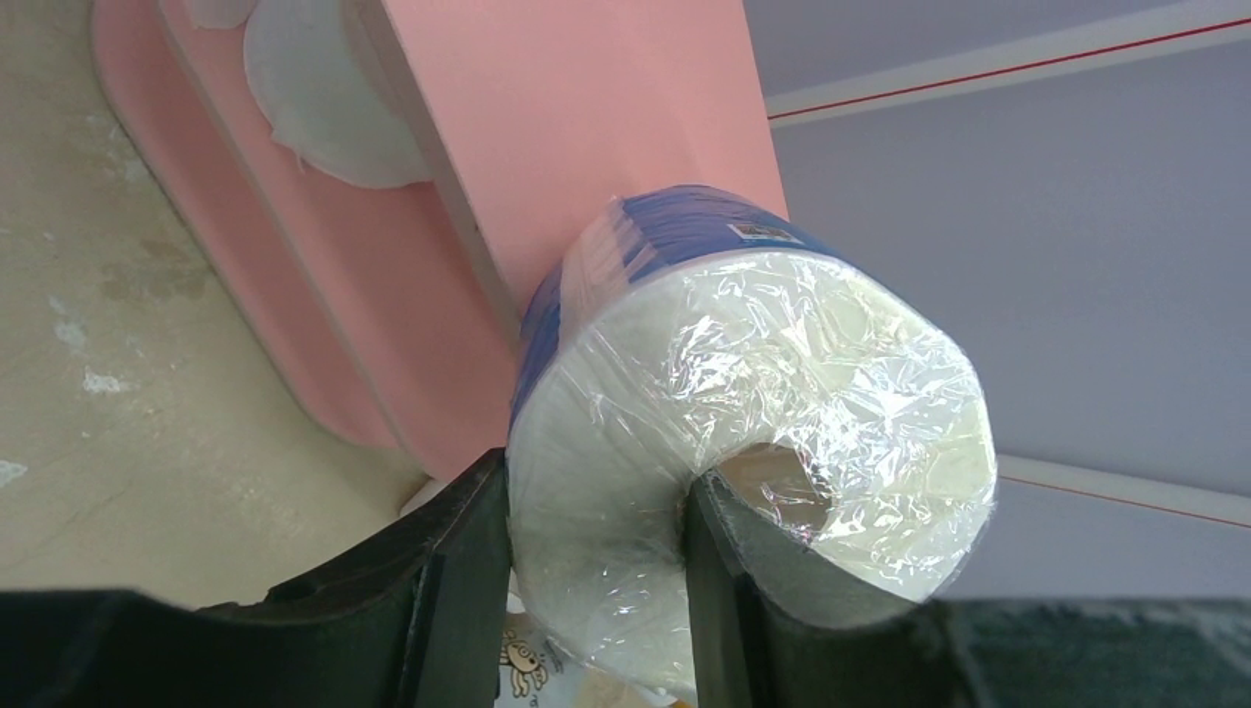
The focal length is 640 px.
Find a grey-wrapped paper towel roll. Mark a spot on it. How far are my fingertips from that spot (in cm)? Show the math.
Where the fingertips would meet: pixel (602, 462), depth ≈ 14.8 cm
Grey-wrapped paper towel roll: pixel (723, 353), depth ≈ 12.0 cm
Ahead = object depth - fingertip depth = 12.0 - 14.8 = -2.8 cm
Right of the fingertips ≈ 2.4 cm
Down from the fingertips ≈ -2.5 cm
Distance = sqrt(ahead^2 + right^2 + down^2) = sqrt((-2.8)^2 + 2.4^2 + (-2.5)^2) = 4.5 cm
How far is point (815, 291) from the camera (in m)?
0.120
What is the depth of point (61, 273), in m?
0.399
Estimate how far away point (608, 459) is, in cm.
12.5
